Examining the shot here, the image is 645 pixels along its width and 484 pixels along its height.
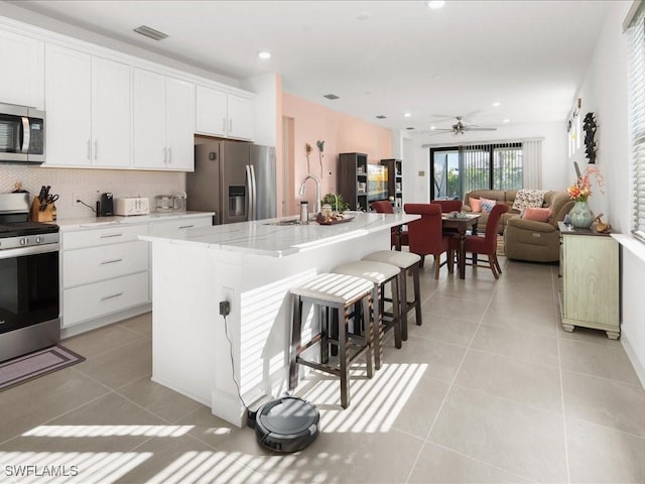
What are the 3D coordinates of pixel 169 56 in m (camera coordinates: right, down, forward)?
(-1.72, -2.08, 4.49)

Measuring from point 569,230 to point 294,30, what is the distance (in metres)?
3.06

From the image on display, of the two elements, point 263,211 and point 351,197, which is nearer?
point 263,211

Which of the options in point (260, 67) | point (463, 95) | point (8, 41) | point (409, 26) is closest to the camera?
point (8, 41)

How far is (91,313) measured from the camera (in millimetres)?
3359

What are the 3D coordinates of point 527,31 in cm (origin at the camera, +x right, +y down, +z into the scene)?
(201, -206, 391)

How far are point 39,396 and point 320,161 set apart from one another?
5.67 meters

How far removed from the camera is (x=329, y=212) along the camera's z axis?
2.97 metres

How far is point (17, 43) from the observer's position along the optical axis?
9.87 ft

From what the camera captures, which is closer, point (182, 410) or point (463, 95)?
point (182, 410)

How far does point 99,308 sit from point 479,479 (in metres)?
3.14

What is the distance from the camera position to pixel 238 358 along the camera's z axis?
198cm

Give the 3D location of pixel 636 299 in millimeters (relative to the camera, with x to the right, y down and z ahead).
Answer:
(2082, 384, 2643)

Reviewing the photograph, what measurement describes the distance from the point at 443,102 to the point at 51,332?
21.2 ft

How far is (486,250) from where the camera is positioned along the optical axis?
5188 mm

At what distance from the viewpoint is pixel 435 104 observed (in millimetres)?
7039

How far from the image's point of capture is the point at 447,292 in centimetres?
451

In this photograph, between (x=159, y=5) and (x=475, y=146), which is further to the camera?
(x=475, y=146)

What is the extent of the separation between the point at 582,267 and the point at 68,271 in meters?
4.11

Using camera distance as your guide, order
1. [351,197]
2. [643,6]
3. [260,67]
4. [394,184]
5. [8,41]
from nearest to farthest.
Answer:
1. [643,6]
2. [8,41]
3. [260,67]
4. [351,197]
5. [394,184]

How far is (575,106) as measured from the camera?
21.5ft

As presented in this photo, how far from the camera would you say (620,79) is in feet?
10.2

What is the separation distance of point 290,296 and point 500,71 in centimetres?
451
